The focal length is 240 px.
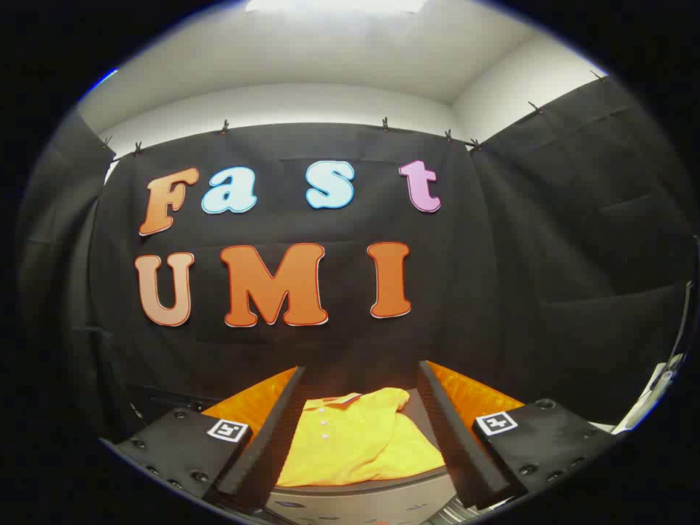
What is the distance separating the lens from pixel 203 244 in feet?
2.644

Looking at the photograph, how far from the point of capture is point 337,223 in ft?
2.963

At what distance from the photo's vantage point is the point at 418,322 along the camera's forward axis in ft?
2.908

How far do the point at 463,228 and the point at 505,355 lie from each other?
716 mm

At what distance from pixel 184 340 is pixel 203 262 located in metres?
0.367

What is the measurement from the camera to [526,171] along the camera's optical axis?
79.6 centimetres

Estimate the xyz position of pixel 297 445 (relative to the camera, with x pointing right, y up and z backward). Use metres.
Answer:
(-0.084, -0.316, -0.251)

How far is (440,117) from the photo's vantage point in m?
1.487

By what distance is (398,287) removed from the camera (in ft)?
2.913

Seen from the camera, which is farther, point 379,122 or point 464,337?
point 379,122

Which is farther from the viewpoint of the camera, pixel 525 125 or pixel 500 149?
pixel 500 149

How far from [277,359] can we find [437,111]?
7.338 feet

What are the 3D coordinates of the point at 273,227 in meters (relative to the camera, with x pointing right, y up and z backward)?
(-0.288, 0.151, -0.863)

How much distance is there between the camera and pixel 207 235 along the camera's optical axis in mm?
815

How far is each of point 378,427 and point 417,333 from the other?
2.049 feet

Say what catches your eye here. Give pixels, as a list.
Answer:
- ceiling light [335, 6]

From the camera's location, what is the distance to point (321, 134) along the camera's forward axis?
3.240 ft
